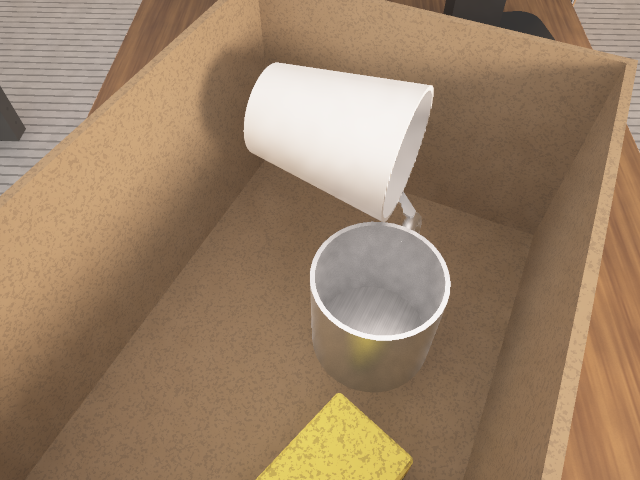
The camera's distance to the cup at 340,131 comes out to 0.30 m.
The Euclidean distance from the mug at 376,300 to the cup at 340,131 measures 0.15 m.
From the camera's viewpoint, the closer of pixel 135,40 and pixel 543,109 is pixel 543,109.
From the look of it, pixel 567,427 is 0.18 m from the camera.
